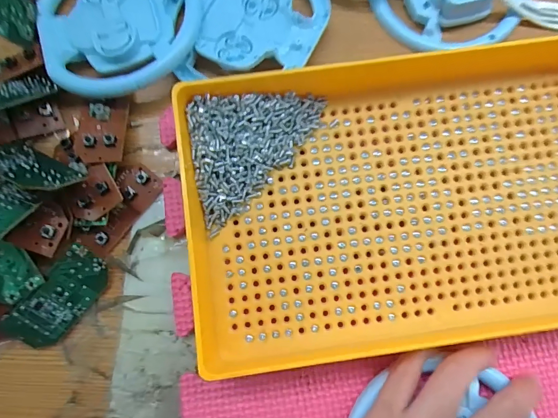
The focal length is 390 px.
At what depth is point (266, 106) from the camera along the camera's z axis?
220 millimetres

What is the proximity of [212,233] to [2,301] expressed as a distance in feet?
0.393

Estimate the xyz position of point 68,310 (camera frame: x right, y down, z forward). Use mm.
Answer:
(-118, 58, 232)

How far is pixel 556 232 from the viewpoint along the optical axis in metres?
0.207

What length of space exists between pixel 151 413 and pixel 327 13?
10.25 inches

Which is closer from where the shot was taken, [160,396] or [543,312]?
[543,312]

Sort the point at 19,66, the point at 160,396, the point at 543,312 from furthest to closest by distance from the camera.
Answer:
the point at 19,66
the point at 160,396
the point at 543,312

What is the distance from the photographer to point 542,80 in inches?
8.83

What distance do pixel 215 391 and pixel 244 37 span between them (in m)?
0.213

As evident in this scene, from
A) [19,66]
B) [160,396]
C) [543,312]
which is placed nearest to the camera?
[543,312]

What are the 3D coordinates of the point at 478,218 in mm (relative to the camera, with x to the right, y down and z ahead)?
(111, 5, 211)

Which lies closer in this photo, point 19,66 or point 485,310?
point 485,310

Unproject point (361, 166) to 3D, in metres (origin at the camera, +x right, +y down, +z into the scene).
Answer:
(0.047, -0.024, 0.222)

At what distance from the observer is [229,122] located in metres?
0.217

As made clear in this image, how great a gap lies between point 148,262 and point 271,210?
8.1 cm

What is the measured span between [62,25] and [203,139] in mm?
129

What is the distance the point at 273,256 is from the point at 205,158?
64 millimetres

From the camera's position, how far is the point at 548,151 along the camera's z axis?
21.6 cm

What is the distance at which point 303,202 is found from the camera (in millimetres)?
221

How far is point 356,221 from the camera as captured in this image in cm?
21.6

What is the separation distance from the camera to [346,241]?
21.4 cm

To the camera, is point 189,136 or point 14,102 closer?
point 189,136

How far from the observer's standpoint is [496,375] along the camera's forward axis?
19.4 centimetres
